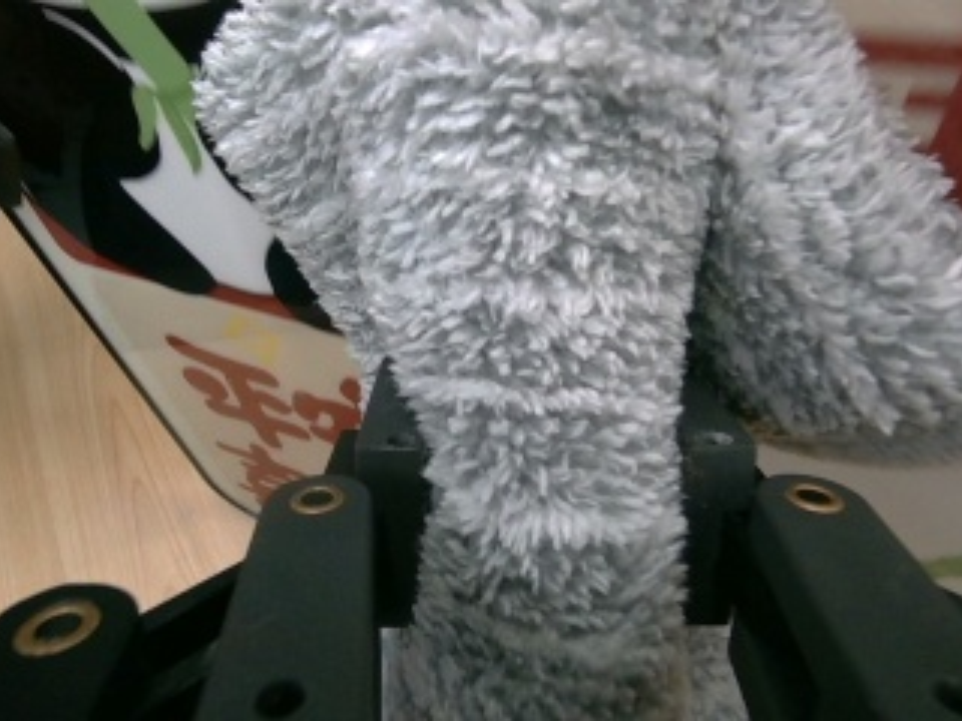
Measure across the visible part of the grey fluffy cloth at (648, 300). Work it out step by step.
True span: about 6.4 cm
Endpoints: (399, 379), (955, 204)
Span in pixels = sqrt((955 - 399)^2 + (379 - 204)^2) = 583 px
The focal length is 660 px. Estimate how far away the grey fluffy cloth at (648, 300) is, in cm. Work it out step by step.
Depth = focal length * true span / span in pixels = 660 * 6.4 / 583 = 7.2 cm
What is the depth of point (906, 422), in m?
0.078
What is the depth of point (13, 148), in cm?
14.7
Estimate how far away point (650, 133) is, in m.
0.067
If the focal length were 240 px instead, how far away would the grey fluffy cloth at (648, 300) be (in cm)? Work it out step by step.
Depth = focal length * true span / span in pixels = 240 * 6.4 / 583 = 2.6 cm
